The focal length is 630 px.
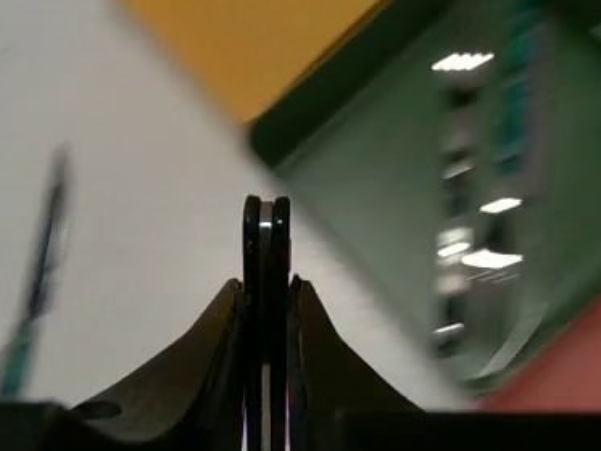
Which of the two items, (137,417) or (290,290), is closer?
(137,417)

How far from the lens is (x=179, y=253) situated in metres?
0.39

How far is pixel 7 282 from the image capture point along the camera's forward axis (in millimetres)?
413

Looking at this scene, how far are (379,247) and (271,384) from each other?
244 millimetres

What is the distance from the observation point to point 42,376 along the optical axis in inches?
15.39

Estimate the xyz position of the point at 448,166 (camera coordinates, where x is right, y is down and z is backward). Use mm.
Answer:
(87, -34, -370)

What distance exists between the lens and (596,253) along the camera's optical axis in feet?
1.12

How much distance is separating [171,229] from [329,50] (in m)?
0.15

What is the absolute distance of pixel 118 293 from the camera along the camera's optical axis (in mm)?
394

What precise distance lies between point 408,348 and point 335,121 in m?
0.14

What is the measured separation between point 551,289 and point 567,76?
0.416 ft

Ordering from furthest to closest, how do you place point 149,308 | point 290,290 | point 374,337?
1. point 149,308
2. point 374,337
3. point 290,290

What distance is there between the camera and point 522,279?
1.130ft

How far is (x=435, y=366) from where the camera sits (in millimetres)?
345

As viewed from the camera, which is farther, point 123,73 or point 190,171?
point 123,73

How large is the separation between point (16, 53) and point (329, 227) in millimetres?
271

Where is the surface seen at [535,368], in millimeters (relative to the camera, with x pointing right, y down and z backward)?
(124, 75, -332)

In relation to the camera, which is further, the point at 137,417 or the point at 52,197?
the point at 52,197

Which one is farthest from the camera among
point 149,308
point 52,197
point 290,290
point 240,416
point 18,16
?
point 18,16

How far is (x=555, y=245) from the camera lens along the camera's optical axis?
1.136ft

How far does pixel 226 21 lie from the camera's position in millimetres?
427

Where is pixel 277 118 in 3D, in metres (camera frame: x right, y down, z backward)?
(-0.013, -0.060, -0.355)

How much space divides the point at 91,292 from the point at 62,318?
0.081 ft
